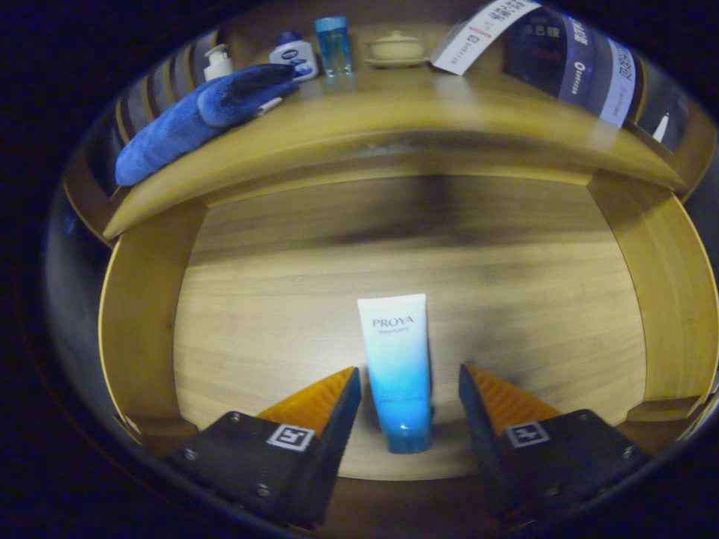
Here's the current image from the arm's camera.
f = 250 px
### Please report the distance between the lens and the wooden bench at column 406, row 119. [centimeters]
11.3 cm

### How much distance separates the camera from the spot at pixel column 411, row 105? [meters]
0.124 m

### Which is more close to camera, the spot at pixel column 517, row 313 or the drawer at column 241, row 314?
the spot at pixel column 517, row 313

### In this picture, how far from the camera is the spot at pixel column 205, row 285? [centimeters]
22.2 cm

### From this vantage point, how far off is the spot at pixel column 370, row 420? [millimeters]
138 mm

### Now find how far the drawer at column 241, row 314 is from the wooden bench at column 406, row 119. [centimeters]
20.7 cm

